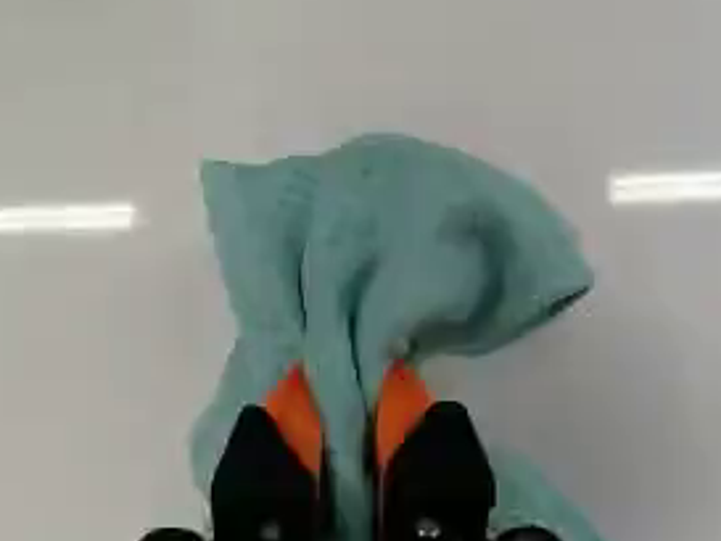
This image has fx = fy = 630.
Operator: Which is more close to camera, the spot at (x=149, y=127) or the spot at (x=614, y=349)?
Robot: Looks like the spot at (x=614, y=349).
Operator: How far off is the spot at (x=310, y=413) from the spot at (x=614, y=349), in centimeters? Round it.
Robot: It's about 17 cm.
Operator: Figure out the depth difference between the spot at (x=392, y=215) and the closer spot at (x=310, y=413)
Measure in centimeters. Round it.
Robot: Looks like 3 cm.
